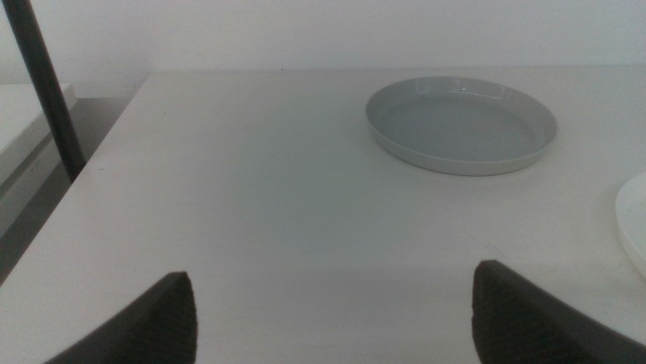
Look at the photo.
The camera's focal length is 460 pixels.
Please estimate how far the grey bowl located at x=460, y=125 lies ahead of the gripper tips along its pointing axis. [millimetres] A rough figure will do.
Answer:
~370 mm
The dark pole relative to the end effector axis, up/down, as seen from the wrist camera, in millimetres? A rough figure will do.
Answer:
up by 59 mm
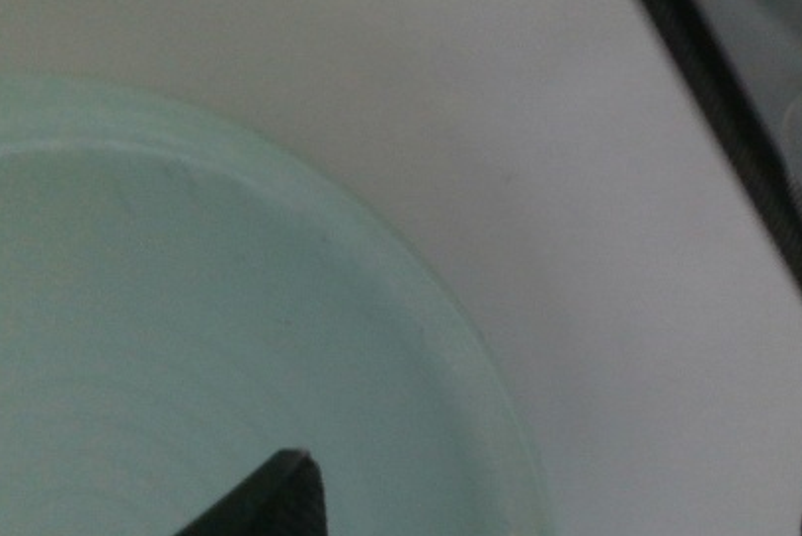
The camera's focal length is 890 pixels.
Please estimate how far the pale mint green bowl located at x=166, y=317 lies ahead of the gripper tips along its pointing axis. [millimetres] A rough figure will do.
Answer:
~55 mm
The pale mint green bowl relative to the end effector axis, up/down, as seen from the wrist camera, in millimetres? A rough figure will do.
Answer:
up by 7 mm
